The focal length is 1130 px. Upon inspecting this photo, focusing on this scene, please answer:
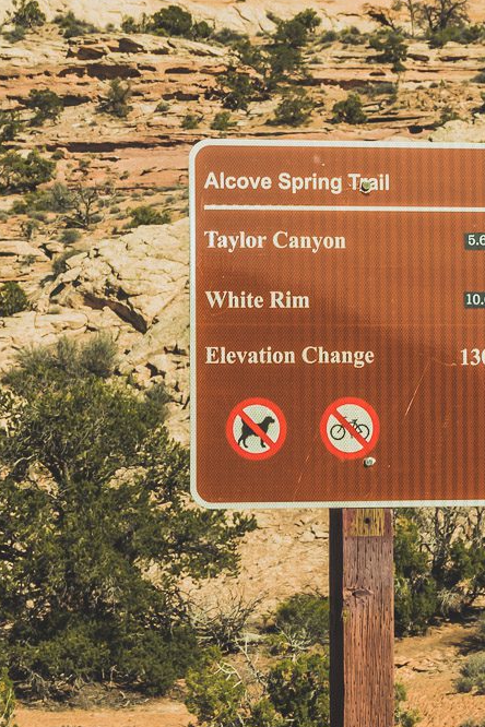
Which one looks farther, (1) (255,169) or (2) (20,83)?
(2) (20,83)

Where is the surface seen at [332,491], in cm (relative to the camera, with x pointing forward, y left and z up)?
(292, -23, -33)

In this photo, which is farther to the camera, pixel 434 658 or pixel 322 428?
pixel 434 658

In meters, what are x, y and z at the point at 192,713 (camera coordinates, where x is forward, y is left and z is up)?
(9.65, 0.40, -2.88)

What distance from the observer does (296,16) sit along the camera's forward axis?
44259mm

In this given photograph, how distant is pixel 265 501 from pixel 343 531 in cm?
25

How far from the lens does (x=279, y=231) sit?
2946 millimetres

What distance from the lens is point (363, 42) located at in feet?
138

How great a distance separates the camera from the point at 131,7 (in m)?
44.5

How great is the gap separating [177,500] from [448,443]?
9.78m

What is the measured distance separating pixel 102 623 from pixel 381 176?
932 centimetres

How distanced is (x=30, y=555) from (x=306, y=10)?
125ft

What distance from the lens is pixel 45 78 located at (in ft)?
128

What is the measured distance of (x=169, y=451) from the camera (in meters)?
12.8

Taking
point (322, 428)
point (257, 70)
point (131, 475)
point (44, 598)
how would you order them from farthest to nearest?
point (257, 70)
point (131, 475)
point (44, 598)
point (322, 428)

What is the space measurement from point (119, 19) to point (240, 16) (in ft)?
16.4

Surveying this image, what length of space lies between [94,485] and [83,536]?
74 cm

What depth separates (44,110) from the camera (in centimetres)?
3625

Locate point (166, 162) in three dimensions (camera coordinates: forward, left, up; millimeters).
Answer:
(31264, 2121, 5627)

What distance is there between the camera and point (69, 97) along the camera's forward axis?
37.2 meters

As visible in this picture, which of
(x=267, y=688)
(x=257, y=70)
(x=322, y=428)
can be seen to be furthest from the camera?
(x=257, y=70)

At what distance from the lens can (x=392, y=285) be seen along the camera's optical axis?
9.65ft

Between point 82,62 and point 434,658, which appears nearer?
point 434,658
